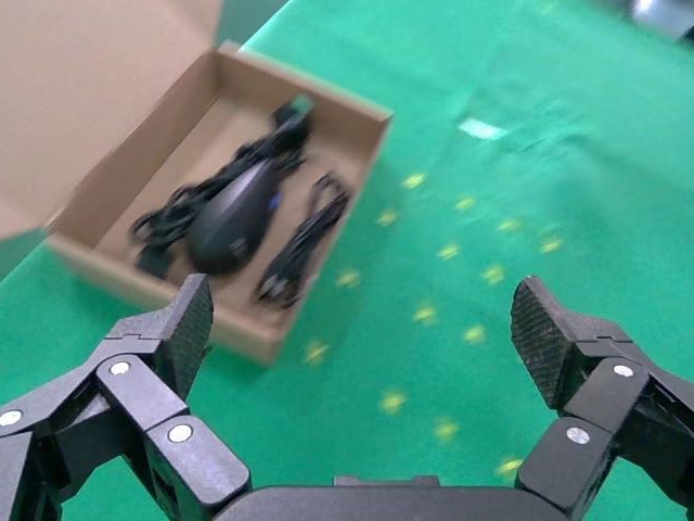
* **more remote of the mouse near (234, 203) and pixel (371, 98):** pixel (371, 98)
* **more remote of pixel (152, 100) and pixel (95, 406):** pixel (152, 100)
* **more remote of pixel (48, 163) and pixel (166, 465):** pixel (48, 163)
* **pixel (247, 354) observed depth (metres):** 0.31
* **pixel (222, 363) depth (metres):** 0.31
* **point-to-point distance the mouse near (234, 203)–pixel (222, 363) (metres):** 0.11
